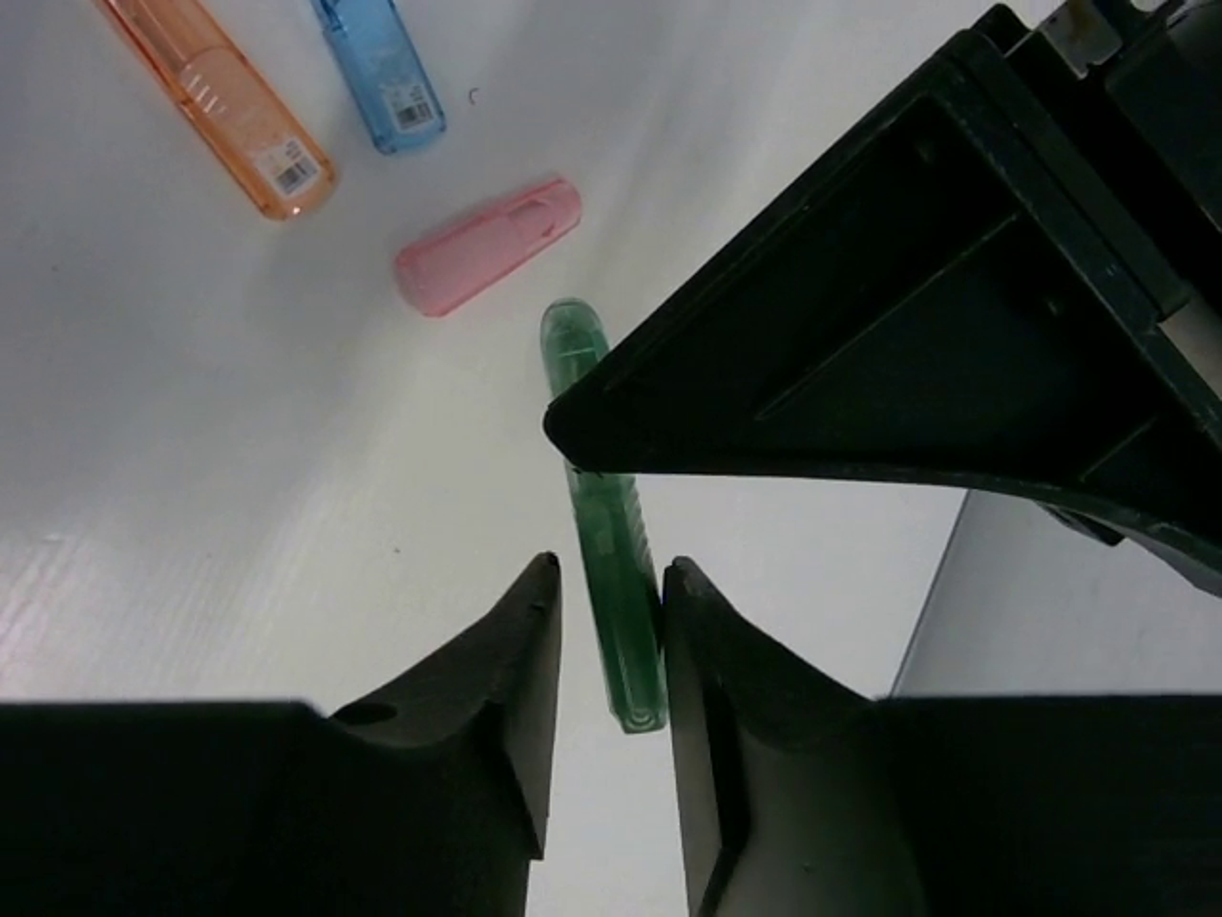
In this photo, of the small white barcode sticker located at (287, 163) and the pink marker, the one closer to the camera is the small white barcode sticker.
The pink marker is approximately 2.5 cm in width.
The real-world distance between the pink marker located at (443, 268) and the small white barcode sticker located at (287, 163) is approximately 6.3 cm.
